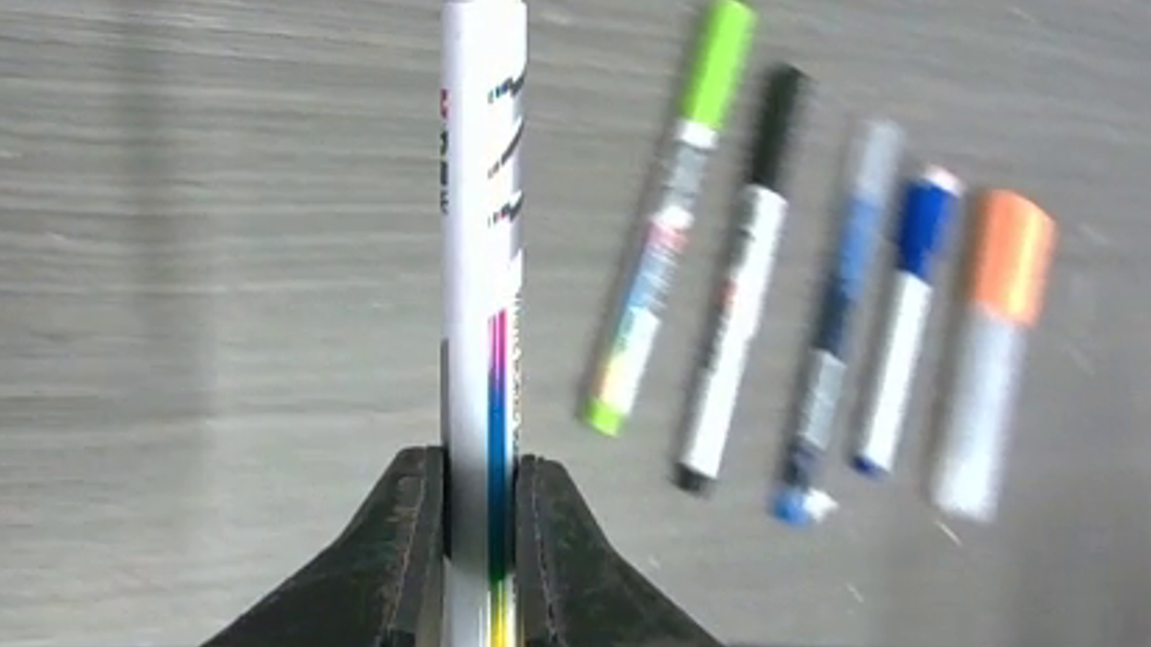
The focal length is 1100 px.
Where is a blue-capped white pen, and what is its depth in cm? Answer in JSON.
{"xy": [935, 199], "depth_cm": 38.0}
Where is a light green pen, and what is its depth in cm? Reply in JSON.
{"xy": [723, 40], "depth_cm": 34.3}
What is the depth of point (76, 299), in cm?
27.2
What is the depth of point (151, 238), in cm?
28.0
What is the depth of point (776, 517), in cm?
36.7
